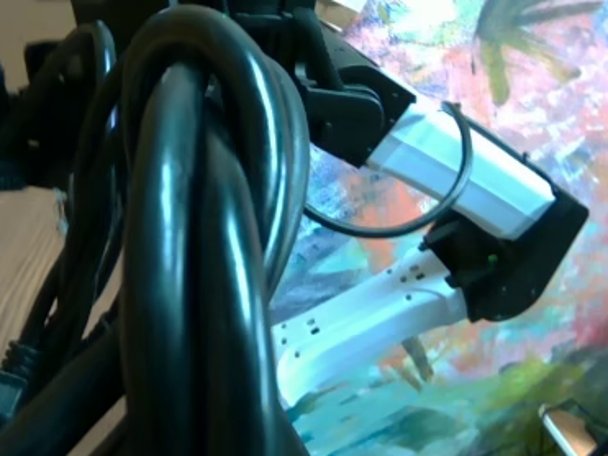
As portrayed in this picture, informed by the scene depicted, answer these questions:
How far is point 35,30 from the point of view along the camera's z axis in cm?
78.9

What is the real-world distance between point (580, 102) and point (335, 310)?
2.549 feet

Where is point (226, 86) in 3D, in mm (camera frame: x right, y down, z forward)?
(-12, -22, 81)

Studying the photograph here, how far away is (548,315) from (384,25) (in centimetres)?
78.5

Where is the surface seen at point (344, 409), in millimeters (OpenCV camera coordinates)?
(96, 449, 1358)

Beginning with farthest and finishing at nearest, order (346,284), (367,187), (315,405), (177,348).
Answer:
(315,405) > (346,284) > (367,187) > (177,348)

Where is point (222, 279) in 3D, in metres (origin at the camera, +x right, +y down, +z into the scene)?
(-0.010, 0.006, 0.065)

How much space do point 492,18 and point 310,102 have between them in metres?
0.754

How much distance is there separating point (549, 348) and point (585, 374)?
146 mm

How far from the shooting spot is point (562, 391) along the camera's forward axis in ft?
4.676

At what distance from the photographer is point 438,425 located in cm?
143.0

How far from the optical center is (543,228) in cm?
45.5

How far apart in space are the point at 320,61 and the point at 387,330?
0.267 metres

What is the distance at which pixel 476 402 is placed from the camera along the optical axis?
140.5 cm

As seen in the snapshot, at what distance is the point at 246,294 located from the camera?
6.6cm

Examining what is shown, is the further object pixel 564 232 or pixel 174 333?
pixel 564 232

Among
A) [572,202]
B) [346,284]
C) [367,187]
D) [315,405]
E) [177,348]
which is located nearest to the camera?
[177,348]

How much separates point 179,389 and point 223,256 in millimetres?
17

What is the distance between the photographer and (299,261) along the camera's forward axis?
3.667 feet

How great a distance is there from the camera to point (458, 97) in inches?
38.87

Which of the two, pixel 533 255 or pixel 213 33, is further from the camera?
pixel 533 255

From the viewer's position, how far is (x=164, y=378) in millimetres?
61

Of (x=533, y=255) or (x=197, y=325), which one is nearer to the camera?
(x=197, y=325)
